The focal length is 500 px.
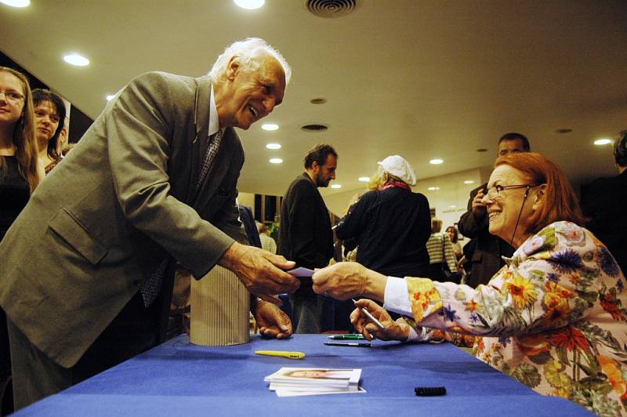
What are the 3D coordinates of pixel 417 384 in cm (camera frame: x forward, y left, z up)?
(103, -21, -36)

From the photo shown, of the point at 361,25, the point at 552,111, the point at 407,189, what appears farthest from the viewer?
the point at 552,111

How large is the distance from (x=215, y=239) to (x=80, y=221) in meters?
0.38

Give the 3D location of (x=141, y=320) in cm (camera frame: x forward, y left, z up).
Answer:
(165, 57, -37)

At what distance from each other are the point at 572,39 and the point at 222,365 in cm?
443

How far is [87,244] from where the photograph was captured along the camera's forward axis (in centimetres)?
135

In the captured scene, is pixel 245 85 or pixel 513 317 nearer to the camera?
pixel 513 317

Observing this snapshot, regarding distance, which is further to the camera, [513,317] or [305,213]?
[305,213]

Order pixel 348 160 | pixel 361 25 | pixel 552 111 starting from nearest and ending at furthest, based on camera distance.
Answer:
pixel 361 25
pixel 552 111
pixel 348 160

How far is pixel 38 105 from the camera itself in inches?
103

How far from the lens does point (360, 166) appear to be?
970 cm

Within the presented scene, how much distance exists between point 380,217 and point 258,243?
93cm

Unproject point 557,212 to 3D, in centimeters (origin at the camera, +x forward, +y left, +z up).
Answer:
(148, -73, -1)

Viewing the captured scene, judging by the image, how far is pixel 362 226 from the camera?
3.30 meters

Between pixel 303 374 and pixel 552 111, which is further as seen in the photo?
pixel 552 111

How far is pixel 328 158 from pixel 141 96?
2.45 m

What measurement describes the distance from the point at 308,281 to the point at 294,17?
2.93 m

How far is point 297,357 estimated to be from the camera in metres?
1.33

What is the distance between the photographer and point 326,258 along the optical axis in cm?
353

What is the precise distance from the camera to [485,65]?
192 inches

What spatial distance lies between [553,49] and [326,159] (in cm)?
248

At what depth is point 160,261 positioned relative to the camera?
1.55 meters

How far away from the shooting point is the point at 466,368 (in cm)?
120
